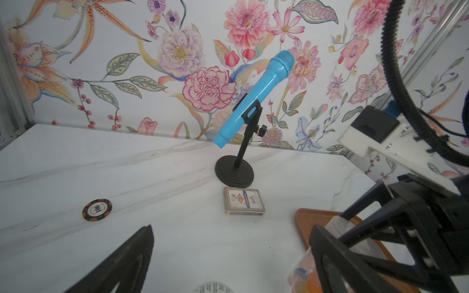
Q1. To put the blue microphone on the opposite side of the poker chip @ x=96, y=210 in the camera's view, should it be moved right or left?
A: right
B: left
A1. B

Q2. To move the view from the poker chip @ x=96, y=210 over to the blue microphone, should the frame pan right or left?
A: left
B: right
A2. B

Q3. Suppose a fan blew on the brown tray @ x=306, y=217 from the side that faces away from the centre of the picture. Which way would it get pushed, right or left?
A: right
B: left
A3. B

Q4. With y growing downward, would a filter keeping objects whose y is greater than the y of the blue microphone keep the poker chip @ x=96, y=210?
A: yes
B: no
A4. A

